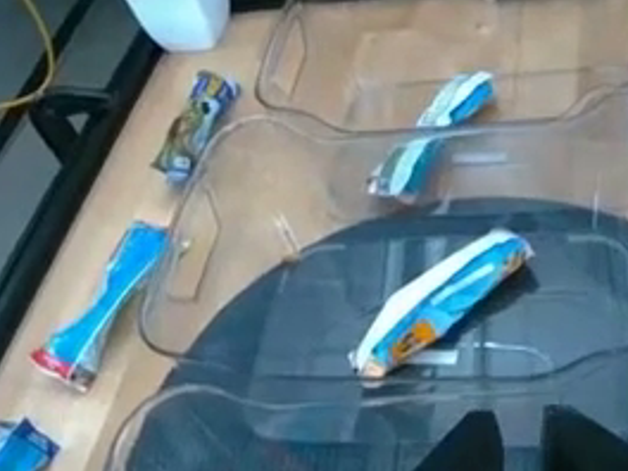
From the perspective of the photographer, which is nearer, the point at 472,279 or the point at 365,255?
the point at 472,279

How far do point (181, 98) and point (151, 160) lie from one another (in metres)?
0.078

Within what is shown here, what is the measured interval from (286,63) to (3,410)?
0.990 ft

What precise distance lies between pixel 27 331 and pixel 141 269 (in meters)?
0.098

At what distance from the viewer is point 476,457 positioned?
82mm

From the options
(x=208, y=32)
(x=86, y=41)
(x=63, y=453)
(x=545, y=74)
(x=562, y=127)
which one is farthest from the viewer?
(x=86, y=41)

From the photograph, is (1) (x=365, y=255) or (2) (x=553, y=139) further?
(1) (x=365, y=255)

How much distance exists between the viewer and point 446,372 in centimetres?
43.9

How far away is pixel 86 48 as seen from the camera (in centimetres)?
280.5

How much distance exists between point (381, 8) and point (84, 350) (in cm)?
40.7

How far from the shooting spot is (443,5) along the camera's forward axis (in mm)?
695

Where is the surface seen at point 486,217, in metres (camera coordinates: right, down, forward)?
(0.117, -0.012, 0.511)

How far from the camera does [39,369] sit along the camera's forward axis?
1.774 feet

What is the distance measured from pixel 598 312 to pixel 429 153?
160 mm

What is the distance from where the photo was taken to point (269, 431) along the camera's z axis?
45.0 cm

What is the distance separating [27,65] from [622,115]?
272.0cm

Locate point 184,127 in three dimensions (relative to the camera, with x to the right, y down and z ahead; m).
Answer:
(-0.099, -0.084, 0.639)

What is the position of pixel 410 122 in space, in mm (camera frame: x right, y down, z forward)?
(76, -86, 600)

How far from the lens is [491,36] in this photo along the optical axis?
646mm

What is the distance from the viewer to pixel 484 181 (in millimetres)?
533

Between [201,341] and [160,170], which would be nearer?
[201,341]

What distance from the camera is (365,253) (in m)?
0.522

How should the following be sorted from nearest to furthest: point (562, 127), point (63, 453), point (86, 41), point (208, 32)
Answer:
point (562, 127) < point (63, 453) < point (208, 32) < point (86, 41)
